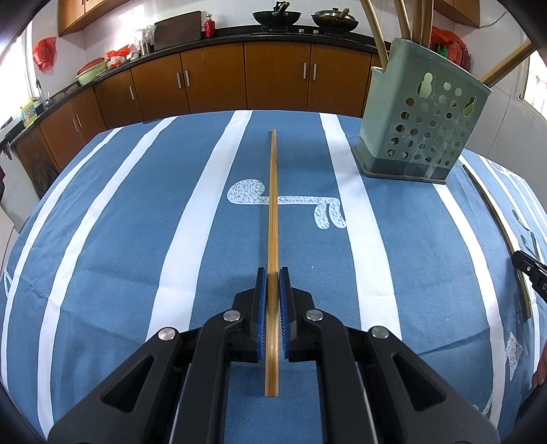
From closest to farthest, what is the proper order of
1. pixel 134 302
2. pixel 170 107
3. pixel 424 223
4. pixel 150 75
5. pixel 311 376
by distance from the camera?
pixel 311 376 → pixel 134 302 → pixel 424 223 → pixel 150 75 → pixel 170 107

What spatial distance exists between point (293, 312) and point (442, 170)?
0.242 metres

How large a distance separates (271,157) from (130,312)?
184mm

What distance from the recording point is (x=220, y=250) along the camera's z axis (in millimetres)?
143

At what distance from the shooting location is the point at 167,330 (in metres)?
0.063

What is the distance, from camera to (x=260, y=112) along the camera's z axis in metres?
0.292

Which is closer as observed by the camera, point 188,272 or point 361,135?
point 188,272

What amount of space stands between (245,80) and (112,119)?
104.1 cm

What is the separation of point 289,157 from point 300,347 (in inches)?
7.39

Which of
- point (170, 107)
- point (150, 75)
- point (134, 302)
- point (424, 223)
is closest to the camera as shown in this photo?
point (134, 302)

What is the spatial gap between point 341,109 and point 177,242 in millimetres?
1374

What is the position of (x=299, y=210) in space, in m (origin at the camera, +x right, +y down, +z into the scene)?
(0.021, -0.009, 0.166)

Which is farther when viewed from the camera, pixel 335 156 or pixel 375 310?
pixel 335 156

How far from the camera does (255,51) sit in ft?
2.929

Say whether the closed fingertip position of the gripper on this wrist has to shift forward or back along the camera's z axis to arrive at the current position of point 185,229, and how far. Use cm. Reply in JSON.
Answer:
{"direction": "forward", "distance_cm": 2.3}

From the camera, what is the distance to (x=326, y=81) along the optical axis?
3.388 ft

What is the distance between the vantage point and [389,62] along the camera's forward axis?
11.5 centimetres

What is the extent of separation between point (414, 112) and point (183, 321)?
0.239m

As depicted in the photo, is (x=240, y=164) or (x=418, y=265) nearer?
(x=418, y=265)

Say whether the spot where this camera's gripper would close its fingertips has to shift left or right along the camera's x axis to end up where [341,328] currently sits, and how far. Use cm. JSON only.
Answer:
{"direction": "right", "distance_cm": 2.5}

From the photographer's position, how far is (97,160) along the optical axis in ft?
0.763

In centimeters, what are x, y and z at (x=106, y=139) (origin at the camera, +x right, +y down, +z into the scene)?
(-31.0, -15.3, 27.8)

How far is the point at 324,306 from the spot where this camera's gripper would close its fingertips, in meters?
0.038

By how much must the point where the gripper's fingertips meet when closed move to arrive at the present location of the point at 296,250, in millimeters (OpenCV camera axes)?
(16, -15, 12)

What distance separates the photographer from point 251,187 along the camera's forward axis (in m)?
0.183

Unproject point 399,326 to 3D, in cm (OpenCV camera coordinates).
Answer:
(8.1, 6.7, 10.5)

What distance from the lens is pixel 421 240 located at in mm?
147
